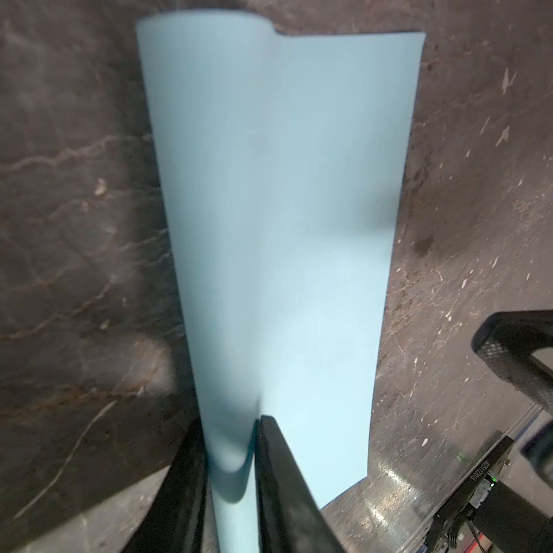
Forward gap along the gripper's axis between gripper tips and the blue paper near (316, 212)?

The approach depth from the fingertips to the blue paper is about 25 mm.

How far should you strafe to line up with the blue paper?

The TCP must translate sideways to align with the blue paper, by 26 mm to the right.

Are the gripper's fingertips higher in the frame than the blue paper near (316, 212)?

No.

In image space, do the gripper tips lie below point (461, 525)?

No.

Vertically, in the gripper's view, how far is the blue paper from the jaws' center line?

Measured in the wrist cam image, the blue paper's vertical distance from the end effector's aim line is 60 mm up.

